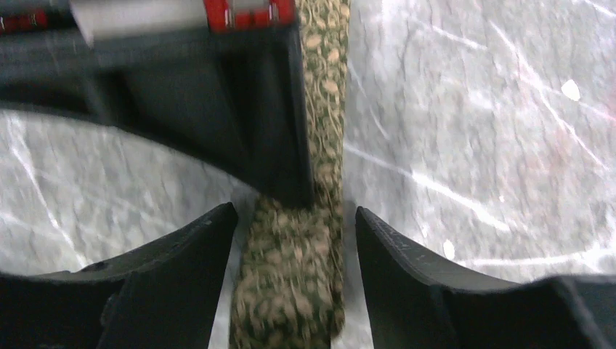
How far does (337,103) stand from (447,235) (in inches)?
3.39

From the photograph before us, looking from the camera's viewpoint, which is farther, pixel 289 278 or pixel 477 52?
pixel 477 52

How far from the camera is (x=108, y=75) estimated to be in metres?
0.091

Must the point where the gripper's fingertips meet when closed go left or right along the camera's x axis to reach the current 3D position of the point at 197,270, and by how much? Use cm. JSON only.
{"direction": "left", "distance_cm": 3.0}

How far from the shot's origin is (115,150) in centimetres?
15.3

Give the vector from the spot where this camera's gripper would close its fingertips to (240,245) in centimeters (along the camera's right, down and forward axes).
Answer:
(-2.7, 1.6, 0.5)

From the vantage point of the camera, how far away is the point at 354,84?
159 mm

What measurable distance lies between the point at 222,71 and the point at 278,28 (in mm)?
28

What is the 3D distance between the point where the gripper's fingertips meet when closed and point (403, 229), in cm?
5.6

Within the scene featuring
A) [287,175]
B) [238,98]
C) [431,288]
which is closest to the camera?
[431,288]

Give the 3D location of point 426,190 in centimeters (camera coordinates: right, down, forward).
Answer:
(6.1, 0.7, 15.9)

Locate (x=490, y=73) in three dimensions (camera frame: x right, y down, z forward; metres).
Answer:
(0.096, -0.054, 0.162)

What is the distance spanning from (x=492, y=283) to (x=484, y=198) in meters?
0.108

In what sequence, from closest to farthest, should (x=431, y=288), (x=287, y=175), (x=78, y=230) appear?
(x=431, y=288) < (x=287, y=175) < (x=78, y=230)

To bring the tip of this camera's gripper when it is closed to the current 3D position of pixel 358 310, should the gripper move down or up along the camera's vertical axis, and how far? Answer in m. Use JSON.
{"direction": "down", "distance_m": 0.049}

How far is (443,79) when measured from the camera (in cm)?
16.1

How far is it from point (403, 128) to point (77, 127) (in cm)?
16.2

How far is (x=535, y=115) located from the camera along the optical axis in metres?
0.163

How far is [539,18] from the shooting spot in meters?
0.165

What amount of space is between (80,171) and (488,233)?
206 millimetres

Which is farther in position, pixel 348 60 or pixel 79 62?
pixel 348 60

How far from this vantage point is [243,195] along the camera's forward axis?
0.508ft

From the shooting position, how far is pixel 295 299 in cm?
10.8

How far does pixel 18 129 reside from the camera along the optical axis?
152mm

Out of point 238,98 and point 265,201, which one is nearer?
point 238,98

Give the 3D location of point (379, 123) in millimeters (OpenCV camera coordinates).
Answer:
(37, -27, 159)
